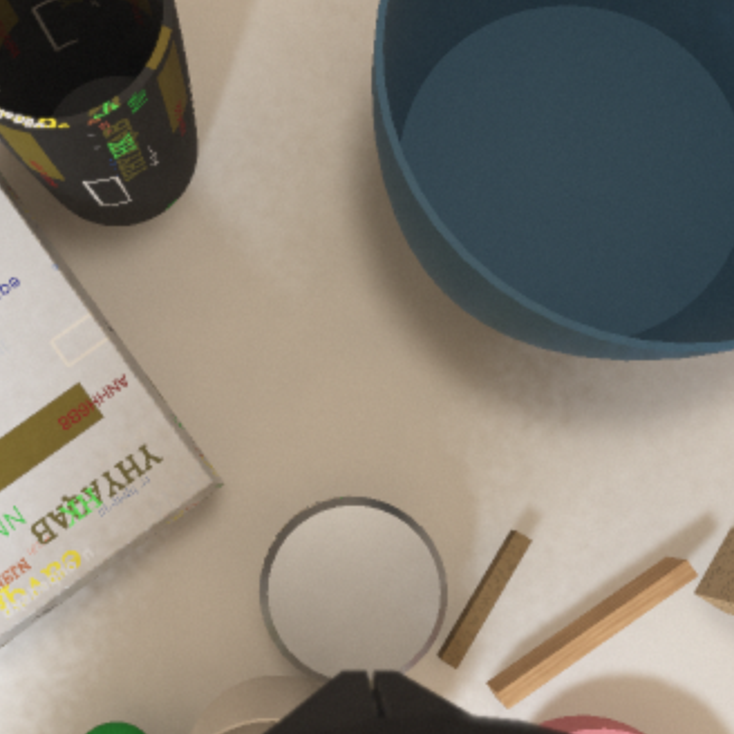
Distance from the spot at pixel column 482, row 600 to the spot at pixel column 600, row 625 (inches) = 2.1
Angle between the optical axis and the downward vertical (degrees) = 10
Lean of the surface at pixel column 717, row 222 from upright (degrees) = 90
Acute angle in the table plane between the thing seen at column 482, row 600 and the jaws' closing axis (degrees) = 59
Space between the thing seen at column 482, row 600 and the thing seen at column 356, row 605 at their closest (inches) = 0.4
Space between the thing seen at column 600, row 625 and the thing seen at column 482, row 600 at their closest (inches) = 0.7
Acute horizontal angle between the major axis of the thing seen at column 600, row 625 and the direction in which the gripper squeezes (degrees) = 35
